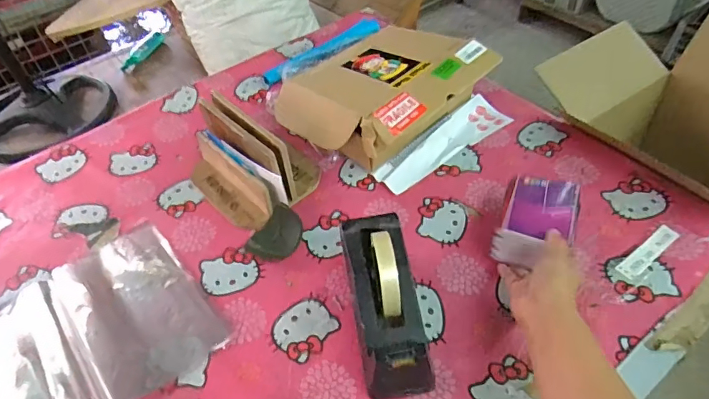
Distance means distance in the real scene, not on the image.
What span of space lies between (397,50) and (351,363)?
56.3 cm

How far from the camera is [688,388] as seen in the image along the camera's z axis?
3.867 ft

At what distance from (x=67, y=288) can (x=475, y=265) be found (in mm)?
569

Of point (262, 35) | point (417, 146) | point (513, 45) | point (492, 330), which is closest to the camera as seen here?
point (492, 330)

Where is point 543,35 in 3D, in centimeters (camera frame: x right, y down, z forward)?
(85.7, -74.1, 217.0)

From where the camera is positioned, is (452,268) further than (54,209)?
No

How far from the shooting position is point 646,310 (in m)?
0.596

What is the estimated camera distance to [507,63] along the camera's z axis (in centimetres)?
227.3

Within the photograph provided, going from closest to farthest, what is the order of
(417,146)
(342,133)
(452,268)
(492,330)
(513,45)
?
(492,330)
(452,268)
(342,133)
(417,146)
(513,45)

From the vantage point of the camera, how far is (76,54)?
5.410ft

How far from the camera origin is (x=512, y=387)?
0.550 m

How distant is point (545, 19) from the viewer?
84.89 inches

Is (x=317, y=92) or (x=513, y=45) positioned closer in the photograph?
(x=317, y=92)

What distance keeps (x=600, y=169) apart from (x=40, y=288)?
84.4 cm

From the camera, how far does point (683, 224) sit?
0.677m

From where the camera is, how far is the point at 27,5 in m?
1.523

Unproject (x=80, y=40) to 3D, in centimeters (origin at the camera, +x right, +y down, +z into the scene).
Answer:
(-93.3, -54.1, 163.2)

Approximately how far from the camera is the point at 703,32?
2.916 feet

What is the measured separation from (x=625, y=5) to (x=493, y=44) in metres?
0.563

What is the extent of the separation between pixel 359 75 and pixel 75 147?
0.527 metres

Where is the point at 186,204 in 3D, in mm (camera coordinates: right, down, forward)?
(-268, 8, 764)

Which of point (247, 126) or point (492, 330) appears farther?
point (247, 126)

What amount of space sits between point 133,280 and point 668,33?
6.602 ft
